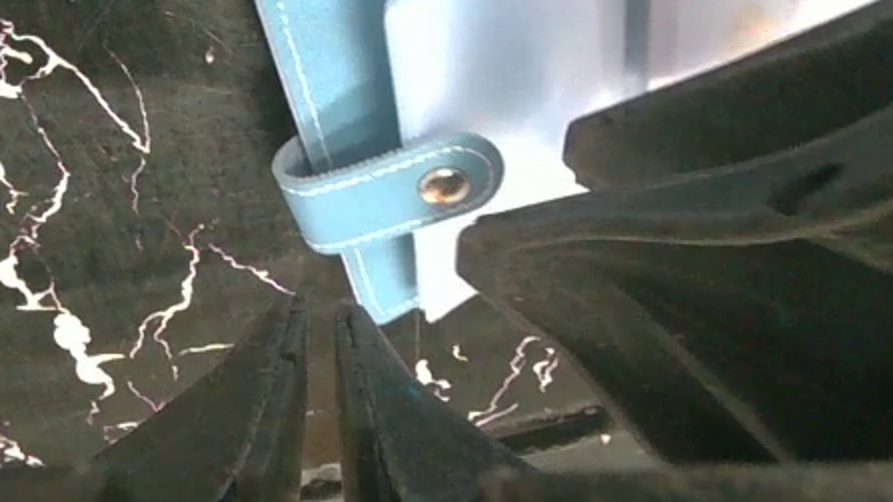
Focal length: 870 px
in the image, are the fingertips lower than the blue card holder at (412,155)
Yes

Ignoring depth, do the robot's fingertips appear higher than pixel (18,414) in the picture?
Yes

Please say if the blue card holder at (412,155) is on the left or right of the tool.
Right

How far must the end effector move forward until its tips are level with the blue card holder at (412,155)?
1.3 inches

